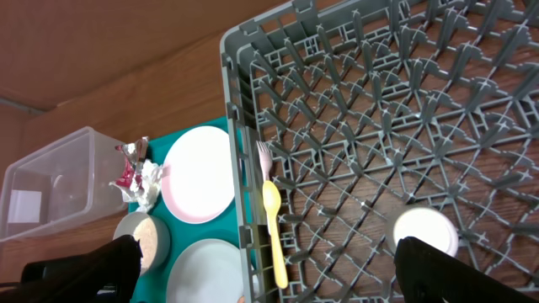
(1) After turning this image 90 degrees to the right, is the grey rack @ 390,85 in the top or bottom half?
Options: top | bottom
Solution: bottom
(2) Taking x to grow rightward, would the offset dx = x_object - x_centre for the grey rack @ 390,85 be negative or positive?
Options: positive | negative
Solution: positive
